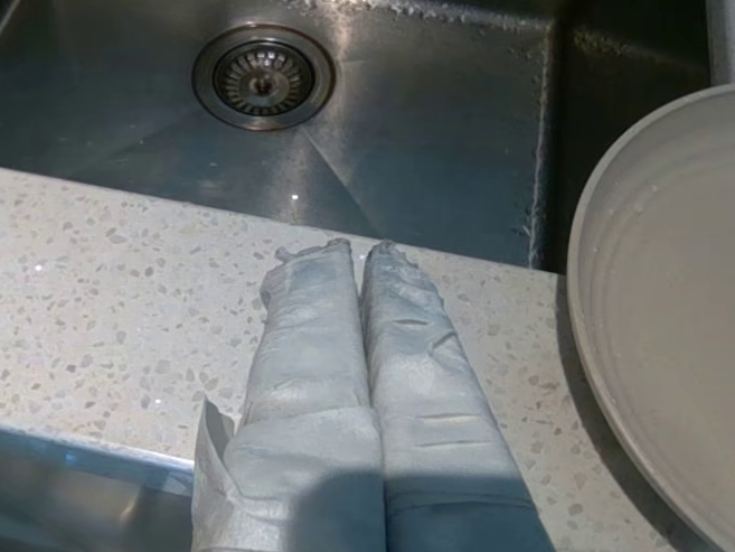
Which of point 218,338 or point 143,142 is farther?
point 143,142

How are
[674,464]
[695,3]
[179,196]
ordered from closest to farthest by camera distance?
[674,464], [695,3], [179,196]

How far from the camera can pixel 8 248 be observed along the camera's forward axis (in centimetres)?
25.5

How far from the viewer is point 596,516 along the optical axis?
22.8 cm

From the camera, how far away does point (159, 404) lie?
23.0 cm

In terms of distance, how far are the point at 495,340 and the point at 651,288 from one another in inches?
2.25

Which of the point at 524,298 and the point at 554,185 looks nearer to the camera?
the point at 524,298

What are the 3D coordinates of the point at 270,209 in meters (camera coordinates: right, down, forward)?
(-0.077, -0.051, 0.552)

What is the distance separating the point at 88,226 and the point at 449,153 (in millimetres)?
373

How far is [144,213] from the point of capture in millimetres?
267

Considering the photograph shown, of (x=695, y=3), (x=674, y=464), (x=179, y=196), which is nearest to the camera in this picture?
(x=674, y=464)

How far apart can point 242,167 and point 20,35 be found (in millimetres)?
252

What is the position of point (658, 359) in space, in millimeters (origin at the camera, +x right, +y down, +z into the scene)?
(95, 28, 249)

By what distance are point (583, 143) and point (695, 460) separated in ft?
1.062

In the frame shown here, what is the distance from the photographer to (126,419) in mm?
226

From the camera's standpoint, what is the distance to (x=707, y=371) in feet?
0.824

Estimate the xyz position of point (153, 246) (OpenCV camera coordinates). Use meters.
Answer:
(-0.080, -0.011, 0.261)

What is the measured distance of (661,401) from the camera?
0.792 feet

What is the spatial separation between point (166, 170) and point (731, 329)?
425mm

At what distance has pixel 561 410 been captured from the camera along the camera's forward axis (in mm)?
245

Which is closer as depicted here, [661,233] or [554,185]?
[661,233]

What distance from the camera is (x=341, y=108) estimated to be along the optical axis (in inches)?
23.87

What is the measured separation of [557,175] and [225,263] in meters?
0.362
